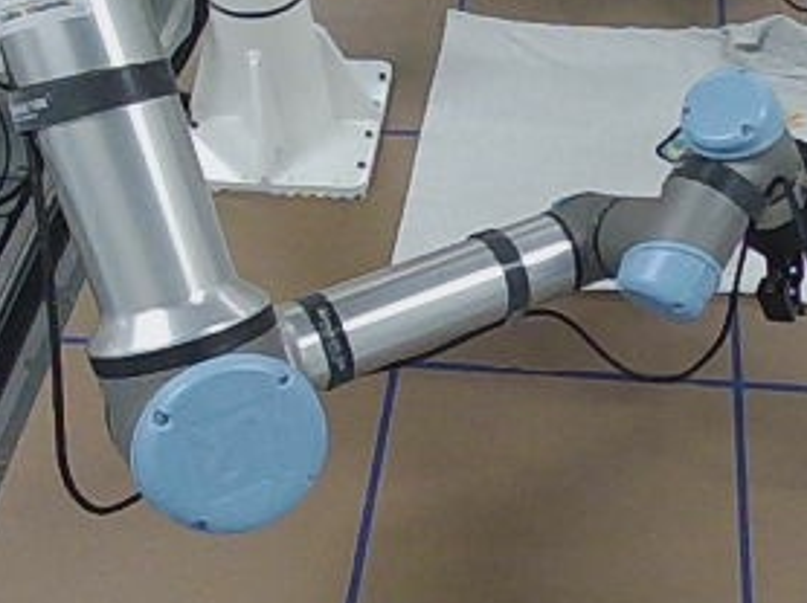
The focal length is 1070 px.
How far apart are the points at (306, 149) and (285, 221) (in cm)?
12.0
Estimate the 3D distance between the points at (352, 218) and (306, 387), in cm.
77.3
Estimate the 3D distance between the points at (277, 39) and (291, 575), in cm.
65.8
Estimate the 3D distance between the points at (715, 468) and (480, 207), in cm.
49.1
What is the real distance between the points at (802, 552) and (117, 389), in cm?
72.8
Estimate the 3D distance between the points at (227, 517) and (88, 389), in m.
0.667
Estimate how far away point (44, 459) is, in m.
1.178
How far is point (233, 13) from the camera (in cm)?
128.2
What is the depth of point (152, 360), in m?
0.625
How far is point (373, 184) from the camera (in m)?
1.419
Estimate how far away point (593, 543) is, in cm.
111.9
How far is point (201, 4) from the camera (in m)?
1.307
